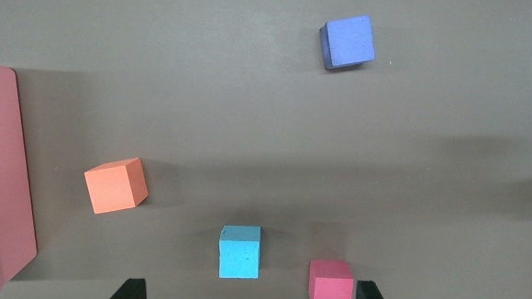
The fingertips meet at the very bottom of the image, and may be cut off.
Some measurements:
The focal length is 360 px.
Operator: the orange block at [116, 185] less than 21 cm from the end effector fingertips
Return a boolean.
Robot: false
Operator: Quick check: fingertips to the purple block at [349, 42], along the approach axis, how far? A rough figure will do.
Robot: The purple block at [349, 42] is 33 cm ahead.
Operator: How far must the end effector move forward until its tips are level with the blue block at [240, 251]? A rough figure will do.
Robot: 34 cm ahead.
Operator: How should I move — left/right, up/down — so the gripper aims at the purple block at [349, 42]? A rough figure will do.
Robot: Adjust 11 cm to the right and 18 cm up.
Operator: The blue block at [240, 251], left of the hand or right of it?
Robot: Looks like left.
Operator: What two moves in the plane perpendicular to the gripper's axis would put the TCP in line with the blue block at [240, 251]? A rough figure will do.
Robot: In the end effector's frame, pointing the fingers straight at the blue block at [240, 251] calls for a shift of 4 cm to the left and 11 cm down.
